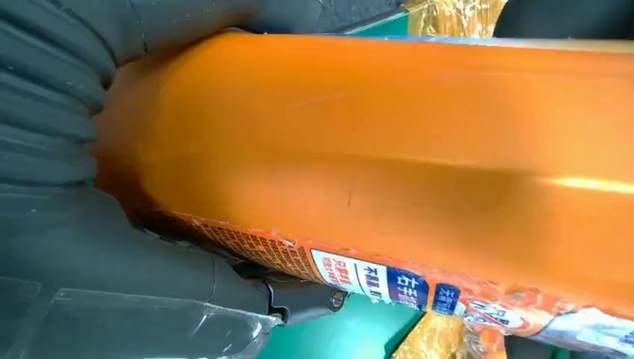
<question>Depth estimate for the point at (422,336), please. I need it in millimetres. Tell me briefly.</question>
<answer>The depth of the point at (422,336) is 420 millimetres.</answer>
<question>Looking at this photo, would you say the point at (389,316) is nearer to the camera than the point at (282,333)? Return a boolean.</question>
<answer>False</answer>
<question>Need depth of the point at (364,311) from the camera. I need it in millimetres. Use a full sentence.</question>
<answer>The distance between the lens and the point at (364,311) is 337 millimetres.</answer>
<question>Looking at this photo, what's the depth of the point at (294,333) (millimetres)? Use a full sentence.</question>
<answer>Along the camera's viewing axis, the point at (294,333) is 285 millimetres out.</answer>
